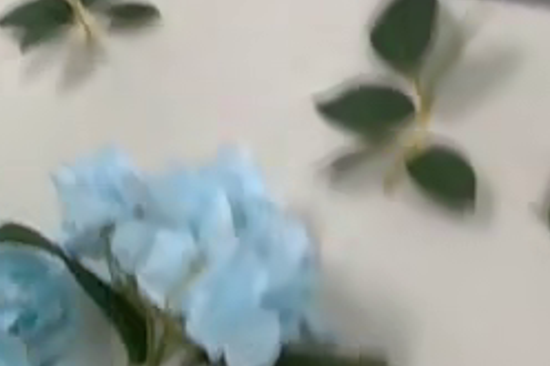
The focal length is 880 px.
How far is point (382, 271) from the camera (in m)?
0.425
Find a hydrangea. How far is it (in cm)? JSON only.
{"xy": [218, 247], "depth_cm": 36.0}
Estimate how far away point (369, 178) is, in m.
0.454
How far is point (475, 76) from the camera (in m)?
0.462
